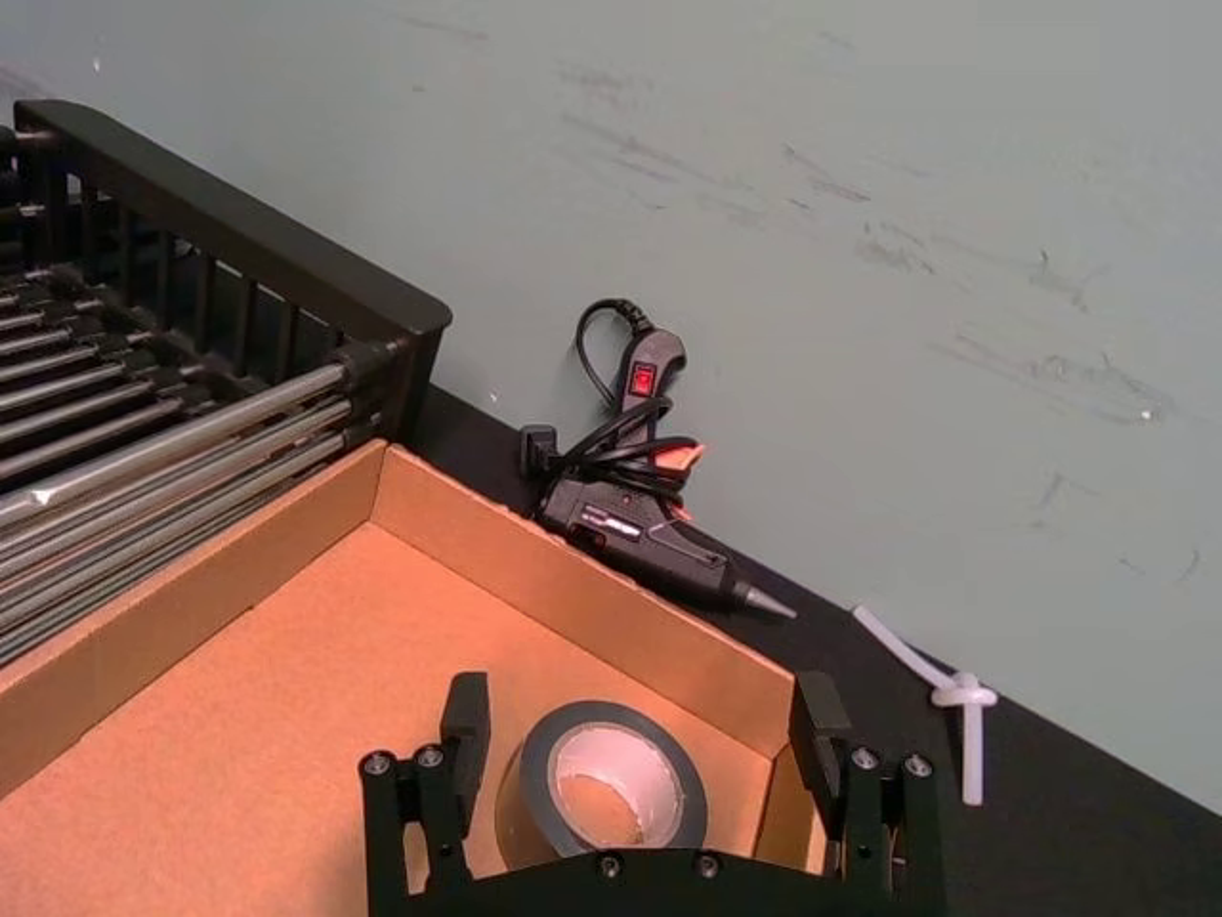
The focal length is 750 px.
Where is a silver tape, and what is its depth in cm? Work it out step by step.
Location: (608, 774)
Endpoints: (500, 790), (694, 768)
Span in the image = sqrt((694 - 500)^2 + (790 - 768)^2) = 195 px
Real span ≈ 5.9 cm
Distance from the camera = focal length * real span / span in the image = 750 * 5.9 / 195 = 22.7 cm
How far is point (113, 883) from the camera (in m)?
0.180
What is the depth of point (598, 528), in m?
0.330
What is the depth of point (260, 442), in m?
0.234
